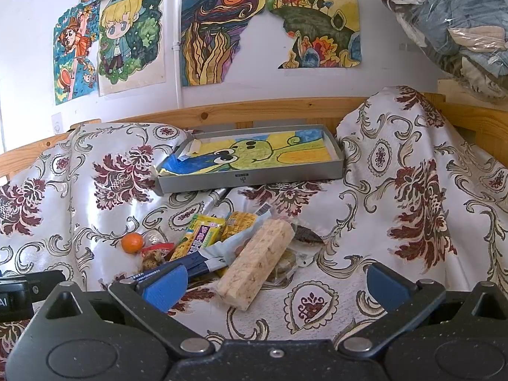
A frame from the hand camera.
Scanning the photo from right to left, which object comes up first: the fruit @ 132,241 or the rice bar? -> The rice bar.
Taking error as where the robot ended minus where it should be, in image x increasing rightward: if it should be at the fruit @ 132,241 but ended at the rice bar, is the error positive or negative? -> Positive.
